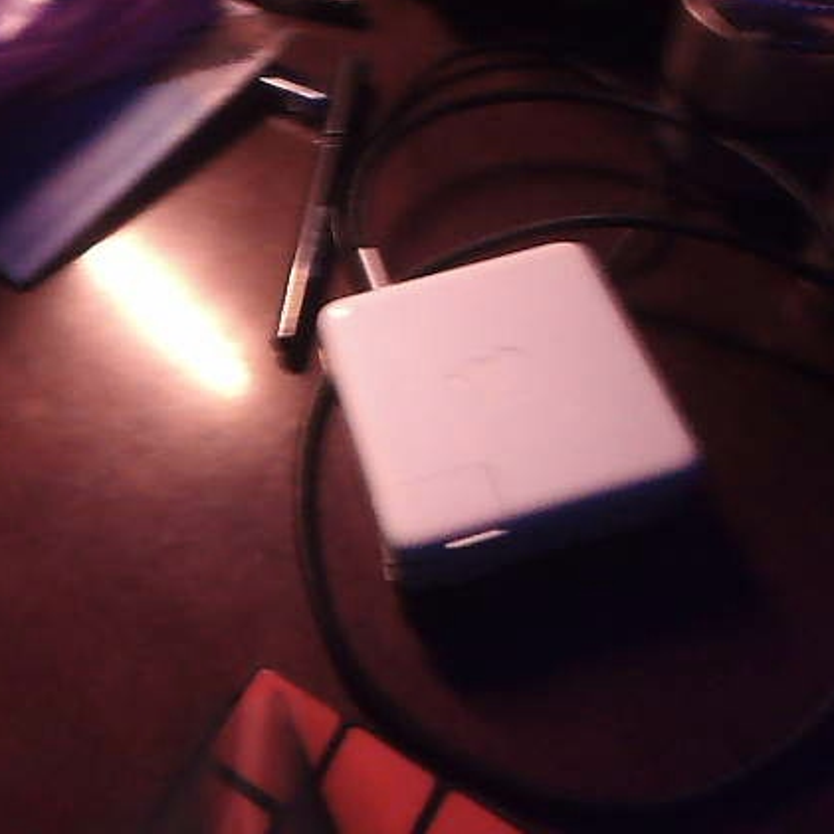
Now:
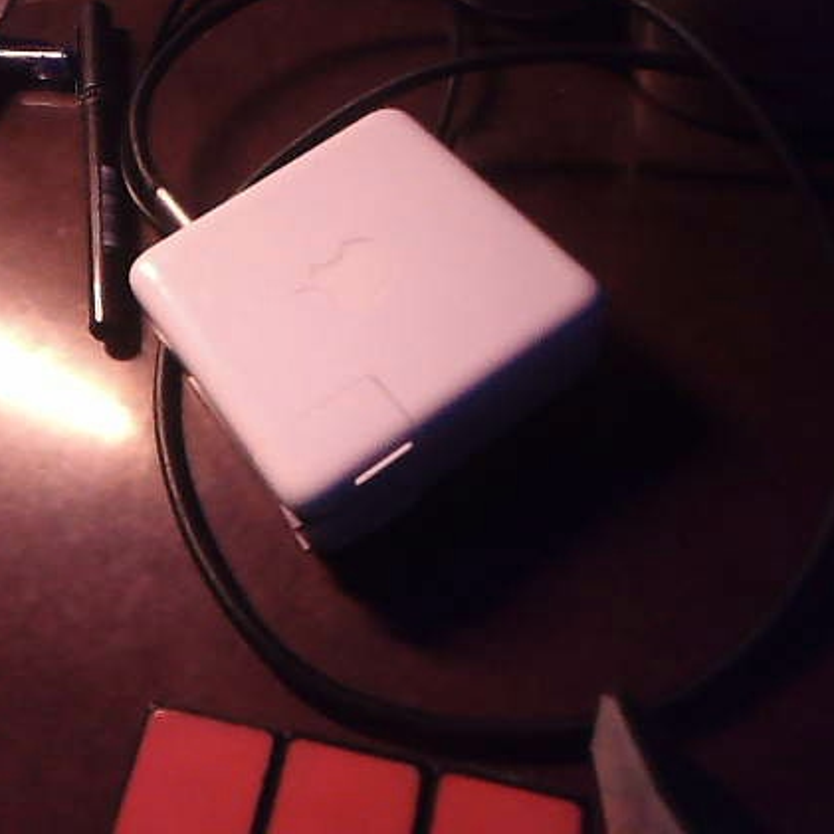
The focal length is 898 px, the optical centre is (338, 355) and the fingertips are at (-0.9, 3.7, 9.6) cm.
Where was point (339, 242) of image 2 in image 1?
[495, 346]
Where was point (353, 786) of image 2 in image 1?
[388, 774]
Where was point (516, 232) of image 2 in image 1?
[642, 387]
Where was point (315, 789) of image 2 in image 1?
[361, 766]
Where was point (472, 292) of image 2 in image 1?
[589, 424]
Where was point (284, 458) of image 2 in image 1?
[395, 507]
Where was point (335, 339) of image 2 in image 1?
[465, 425]
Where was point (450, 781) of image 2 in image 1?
[454, 796]
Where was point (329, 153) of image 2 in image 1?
[511, 267]
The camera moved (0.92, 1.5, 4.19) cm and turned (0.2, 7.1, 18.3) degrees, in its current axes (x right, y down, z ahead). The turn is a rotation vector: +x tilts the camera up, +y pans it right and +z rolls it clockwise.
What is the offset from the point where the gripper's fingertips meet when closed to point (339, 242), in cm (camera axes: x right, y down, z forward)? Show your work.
Same point in image 1: (495, 346)
Lens distortion: small
With the camera's turn undone = (495, 346) rotated by (-0.2, -7.1, -18.3) degrees = (374, 318)
Disparity in y = 318 - 242 = 76 px
Pixels from centre = 318 - 355 = -37 px
Depth = (focal length * move down - pixels from centre * move ahead) / disparity = (898 * 1.5 - (-37) * 4.19) / 76 = (1347 - (-155.03)) / 76 = 1502.03 / 76 = 19.8 cm
Right of the camera = (x - centre x) * depth / focal length = (339 - 338) * 19.8 / 898 = 0.0 cm
Down from the camera = (y - centre y) * depth / focal length = (242 - 355) * 19.8 / 898 = -2.5 cm
Offset = (right, down, depth) - fingertips = (0.0, -2.5, 19.8) - (-0.9, 3.7, 9.6) = (0.9, -6.2, 10.2) cm
Between the fingers? no
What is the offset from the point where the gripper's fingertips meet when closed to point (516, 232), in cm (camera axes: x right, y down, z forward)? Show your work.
Same point in image 1: (642, 387)
Lens distortion: small
With the camera's turn undone = (642, 387) rotated by (-0.2, -7.1, -18.3) degrees = (520, 312)
Disparity in y = 312 - 232 = 80 px
Pixels from centre = 312 - 355 = -43 px
Depth = (focal length * move down - pixels from centre * move ahead) / disparity = (898 * 1.5 - (-43) * 4.19) / 80 = (1347 - (-180.17)) / 80 = 1527.17 / 80 = 19.1 cm
Right of the camera = (x - centre x) * depth / focal length = (516 - 338) * 19.1 / 898 = 3.8 cm
Down from the camera = (y - centre y) * depth / focal length = (232 - 355) * 19.1 / 898 = -2.6 cm
Offset = (right, down, depth) - fingertips = (3.8, -2.6, 19.1) - (-0.9, 3.7, 9.6) = (4.7, -6.3, 9.5) cm
Between the fingers? no
